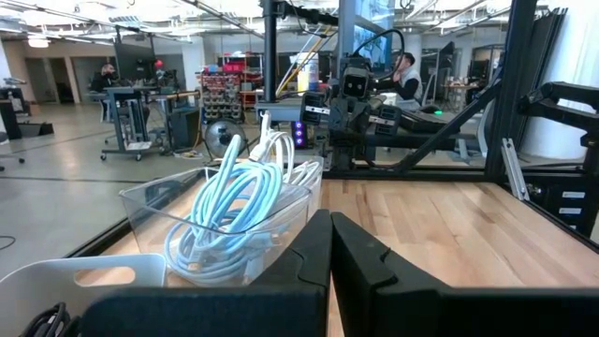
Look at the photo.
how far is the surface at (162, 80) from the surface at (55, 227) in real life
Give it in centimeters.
236.1
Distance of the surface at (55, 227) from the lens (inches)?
80.1
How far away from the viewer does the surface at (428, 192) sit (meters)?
0.517
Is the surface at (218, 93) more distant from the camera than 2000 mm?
yes
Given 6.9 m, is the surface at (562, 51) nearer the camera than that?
yes
